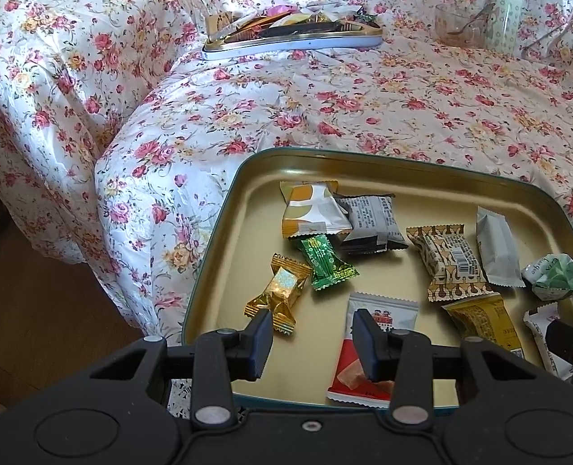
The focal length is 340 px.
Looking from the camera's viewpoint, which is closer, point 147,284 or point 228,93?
point 147,284

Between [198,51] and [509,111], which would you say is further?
[198,51]

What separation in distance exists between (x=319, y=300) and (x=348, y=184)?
11.6cm

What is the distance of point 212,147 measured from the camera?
340 mm

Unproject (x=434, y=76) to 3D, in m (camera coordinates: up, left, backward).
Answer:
(0.229, -0.211, -0.416)

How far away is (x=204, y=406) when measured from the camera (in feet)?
0.207

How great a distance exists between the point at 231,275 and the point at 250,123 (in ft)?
0.635

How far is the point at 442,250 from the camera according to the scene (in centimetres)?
23.0

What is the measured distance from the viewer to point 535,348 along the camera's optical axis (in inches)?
7.37

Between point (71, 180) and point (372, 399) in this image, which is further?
point (71, 180)

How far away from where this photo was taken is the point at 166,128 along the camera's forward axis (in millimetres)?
367

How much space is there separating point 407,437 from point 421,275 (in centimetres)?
20.4

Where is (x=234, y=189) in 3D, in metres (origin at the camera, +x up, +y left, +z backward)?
(0.034, 0.041, -0.262)

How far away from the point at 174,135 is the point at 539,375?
1.253ft

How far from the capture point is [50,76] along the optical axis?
30.6 centimetres

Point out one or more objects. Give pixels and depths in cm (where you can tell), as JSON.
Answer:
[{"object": "gold candy", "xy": [281, 294], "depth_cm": 21.3}, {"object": "gold tin tray", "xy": [265, 171], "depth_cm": 29.8}, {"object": "red-and-white hawthorn pack", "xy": [347, 354]}, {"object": "green candy", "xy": [326, 260], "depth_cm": 23.4}]

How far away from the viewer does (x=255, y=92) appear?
0.400m

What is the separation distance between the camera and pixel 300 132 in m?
0.339
